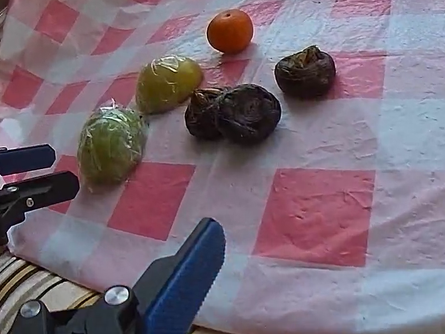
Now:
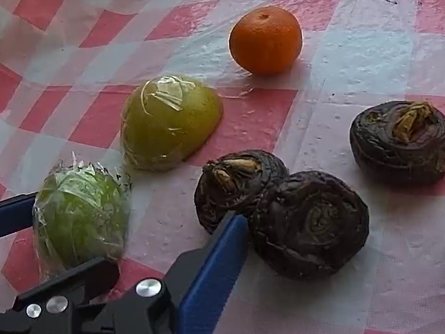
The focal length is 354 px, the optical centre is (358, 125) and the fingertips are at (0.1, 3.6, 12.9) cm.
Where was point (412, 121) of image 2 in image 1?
[305, 56]
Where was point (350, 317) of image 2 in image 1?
[269, 163]
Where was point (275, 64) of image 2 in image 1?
[235, 44]
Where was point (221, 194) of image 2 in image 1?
[199, 107]
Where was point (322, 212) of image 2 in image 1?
[252, 103]
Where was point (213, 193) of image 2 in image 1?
[195, 108]
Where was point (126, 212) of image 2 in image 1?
[144, 135]
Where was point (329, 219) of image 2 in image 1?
[257, 107]
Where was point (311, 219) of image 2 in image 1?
[247, 107]
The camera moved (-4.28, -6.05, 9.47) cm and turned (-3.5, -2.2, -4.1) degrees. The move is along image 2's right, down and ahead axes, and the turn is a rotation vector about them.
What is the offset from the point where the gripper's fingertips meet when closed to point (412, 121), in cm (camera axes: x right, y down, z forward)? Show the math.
Match in image 1: (305, 56)
Lens distortion: small
Without the rotation = (305, 56) rotated by (3.5, 2.2, 4.1) degrees = (324, 30)
Shift in y = 30 - 121 = -91 px
Pixels from centre = 30 - 125 = -95 px
Depth = (focal length × move down - pixels from centre × move ahead) / shift = (354 × (-6.05) - (-95) × 9.47) / (-91) = (-2141.7 - (-899.65)) / (-91) = -1242.05 / (-91) = 13.6 cm
Right of the camera = (x - centre x) × depth / focal length = (412 - 358) × 13.6 / 354 = 2.1 cm
Down from the camera = (y - centre y) × depth / focal length = (121 - 125) × 13.6 / 354 = -0.2 cm
From the fingertips = (right, down, depth) - fingertips = (2.1, -0.2, 13.6) - (0.1, 3.6, 12.9) = (2.0, -3.8, 0.7) cm
Between the fingers? no
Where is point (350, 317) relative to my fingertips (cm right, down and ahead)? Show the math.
Match in image 1: (269, 163)
Lens distortion: too large to triangulate
Depth by eye ≈ 11.0 cm
Right of the camera ≈ -0.3 cm
Down from the camera ≈ 6.6 cm
From the fingertips = (right, down, depth) - fingertips = (-0.3, 6.6, 11.0) - (0.1, 3.6, 12.9) = (-0.4, 3.0, -1.9) cm
Between the fingers? no
